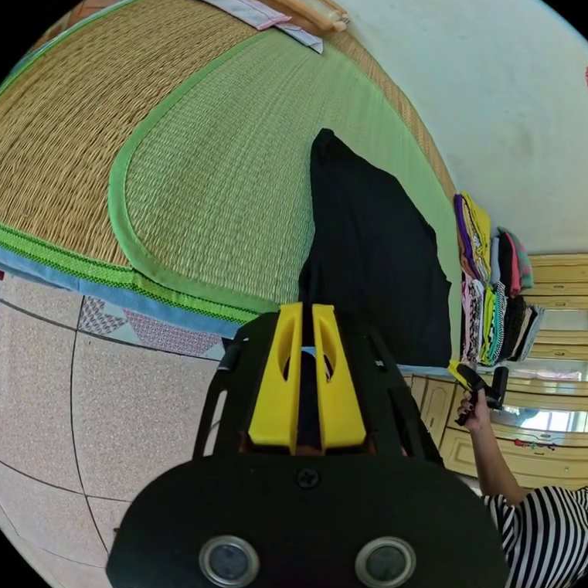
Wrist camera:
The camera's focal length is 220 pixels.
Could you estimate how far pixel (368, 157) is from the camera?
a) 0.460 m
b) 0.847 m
a
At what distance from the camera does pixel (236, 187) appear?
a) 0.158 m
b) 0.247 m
b
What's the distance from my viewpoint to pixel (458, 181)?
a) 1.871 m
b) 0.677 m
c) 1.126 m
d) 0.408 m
c
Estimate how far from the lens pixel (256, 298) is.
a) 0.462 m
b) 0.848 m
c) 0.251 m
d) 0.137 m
c
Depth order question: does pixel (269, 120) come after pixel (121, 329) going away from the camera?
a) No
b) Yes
a
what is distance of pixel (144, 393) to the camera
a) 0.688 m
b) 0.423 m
a
